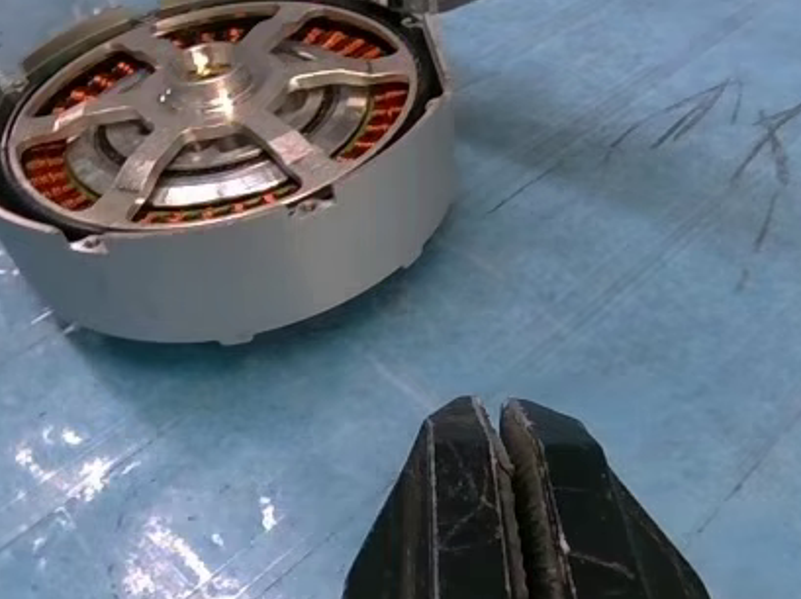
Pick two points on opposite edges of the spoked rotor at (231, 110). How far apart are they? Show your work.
Real size ≈ 8.1 cm
Endpoints: (2, 153), (418, 75)
Size in pixels = sqrt((418 - 2)^2 + (153 - 75)^2) = 423 px
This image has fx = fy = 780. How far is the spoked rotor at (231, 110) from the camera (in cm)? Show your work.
Depth = focal length * real size / size in pixels = 780 * 8.1 / 423 = 14.9 cm
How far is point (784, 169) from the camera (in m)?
0.169
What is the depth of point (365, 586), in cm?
6.9
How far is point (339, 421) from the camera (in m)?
0.136
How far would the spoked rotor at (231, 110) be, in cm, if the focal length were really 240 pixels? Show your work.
Depth = focal length * real size / size in pixels = 240 * 8.1 / 423 = 4.6 cm
